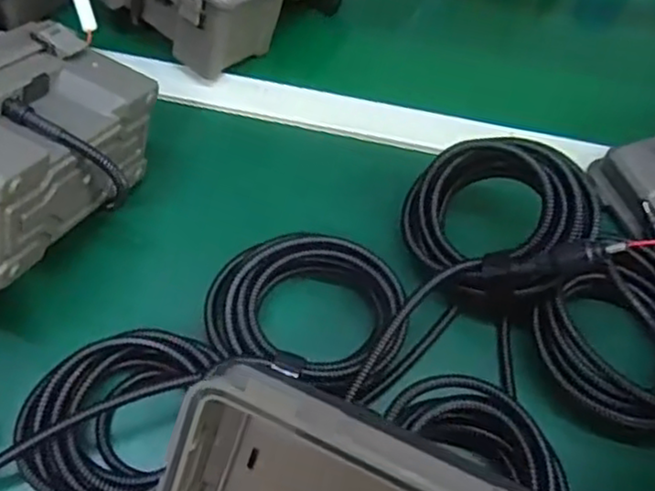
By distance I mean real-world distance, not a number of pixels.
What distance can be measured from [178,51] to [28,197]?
0.244 metres

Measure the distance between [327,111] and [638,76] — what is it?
665 millimetres

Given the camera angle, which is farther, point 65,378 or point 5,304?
point 5,304

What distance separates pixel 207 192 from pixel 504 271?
0.238 m

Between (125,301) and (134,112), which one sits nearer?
(134,112)

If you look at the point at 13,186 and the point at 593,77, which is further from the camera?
the point at 593,77

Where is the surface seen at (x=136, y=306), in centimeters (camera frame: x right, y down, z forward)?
(-14.7, 4.7, 52.6)

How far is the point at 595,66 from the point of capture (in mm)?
1075

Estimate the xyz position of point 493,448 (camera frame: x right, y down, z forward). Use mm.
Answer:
(96, 119, 417)

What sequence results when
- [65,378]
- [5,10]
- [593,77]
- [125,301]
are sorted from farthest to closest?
[593,77] → [5,10] → [125,301] → [65,378]

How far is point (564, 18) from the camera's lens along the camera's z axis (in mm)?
1060

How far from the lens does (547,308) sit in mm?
466

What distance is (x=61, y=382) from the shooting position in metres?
0.408

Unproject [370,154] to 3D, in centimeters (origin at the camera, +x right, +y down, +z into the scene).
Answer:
(3.5, -7.5, 58.1)

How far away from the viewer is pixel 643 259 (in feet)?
1.603

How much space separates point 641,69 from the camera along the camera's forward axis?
105.9cm

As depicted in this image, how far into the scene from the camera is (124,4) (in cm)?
59.7

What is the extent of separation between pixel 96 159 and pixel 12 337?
5.44 inches

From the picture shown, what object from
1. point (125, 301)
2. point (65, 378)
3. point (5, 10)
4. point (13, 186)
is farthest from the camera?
point (5, 10)

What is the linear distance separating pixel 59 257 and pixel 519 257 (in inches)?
12.41

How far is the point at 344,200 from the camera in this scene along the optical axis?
1.922ft

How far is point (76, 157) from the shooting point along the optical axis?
41.7 centimetres

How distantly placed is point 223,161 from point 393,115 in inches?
6.30
